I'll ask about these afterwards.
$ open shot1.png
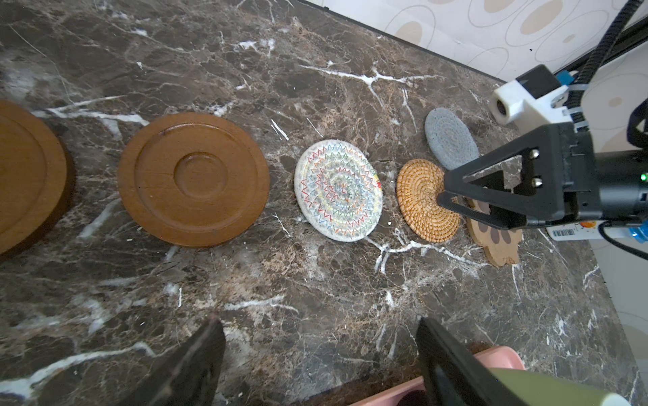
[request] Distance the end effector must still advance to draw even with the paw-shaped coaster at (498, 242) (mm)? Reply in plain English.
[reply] Estimated 205 millimeters.
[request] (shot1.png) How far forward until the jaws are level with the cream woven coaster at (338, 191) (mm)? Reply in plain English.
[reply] It's 158 millimeters.
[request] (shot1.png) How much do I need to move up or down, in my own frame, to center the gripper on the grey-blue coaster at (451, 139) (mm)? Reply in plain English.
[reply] Move 13 millimeters up.
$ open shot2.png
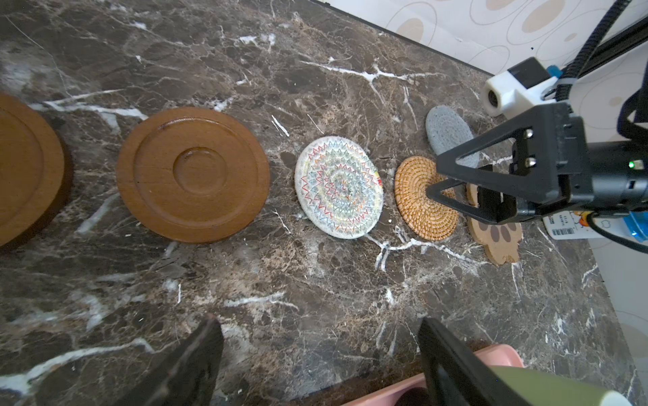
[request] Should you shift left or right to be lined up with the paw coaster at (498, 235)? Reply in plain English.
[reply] Looks like right.
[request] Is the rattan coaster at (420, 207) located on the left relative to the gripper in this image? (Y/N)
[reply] N
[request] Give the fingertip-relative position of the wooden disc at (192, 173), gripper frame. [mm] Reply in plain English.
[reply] 103 millimeters left, 25 millimeters up and 116 millimeters forward to reach the wooden disc at (192, 173).
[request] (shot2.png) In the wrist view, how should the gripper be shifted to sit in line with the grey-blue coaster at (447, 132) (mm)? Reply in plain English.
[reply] Jog 198 millimeters right and 22 millimeters up.
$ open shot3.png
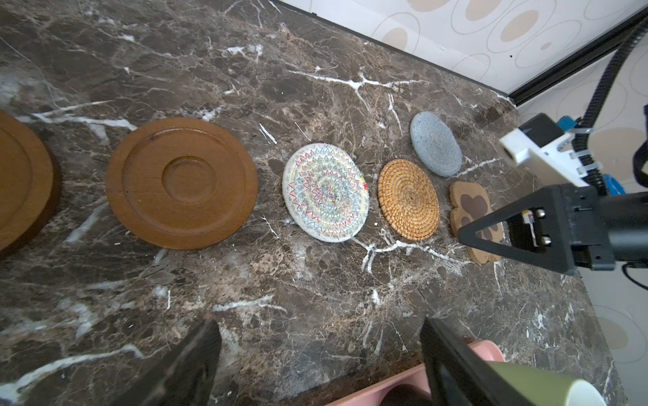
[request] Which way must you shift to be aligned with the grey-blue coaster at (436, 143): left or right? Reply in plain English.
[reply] The answer is right.
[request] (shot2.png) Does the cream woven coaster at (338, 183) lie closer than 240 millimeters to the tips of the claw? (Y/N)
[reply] Y
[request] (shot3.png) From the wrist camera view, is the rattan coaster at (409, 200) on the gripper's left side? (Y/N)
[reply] N
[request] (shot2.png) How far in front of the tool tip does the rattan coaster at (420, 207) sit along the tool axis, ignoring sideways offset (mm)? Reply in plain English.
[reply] Looks like 188 millimeters.
